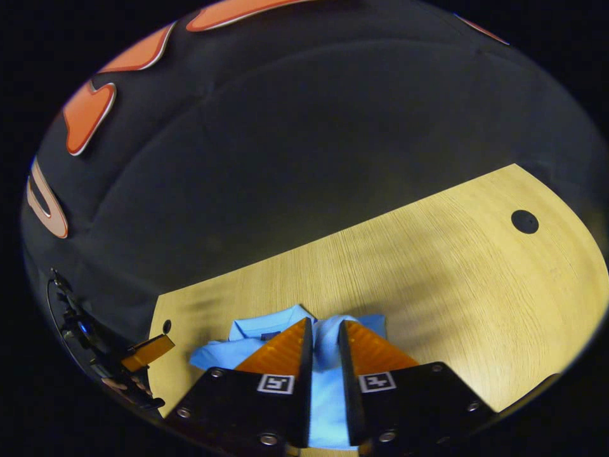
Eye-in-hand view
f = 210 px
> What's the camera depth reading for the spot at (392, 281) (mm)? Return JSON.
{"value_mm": 236}
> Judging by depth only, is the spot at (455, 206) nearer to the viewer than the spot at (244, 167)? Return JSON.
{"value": false}
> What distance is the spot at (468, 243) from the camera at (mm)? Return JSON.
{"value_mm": 210}
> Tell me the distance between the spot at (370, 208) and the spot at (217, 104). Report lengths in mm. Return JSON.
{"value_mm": 253}
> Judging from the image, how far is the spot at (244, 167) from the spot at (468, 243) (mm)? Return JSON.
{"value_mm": 303}
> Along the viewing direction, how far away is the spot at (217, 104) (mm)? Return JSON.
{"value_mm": 137}
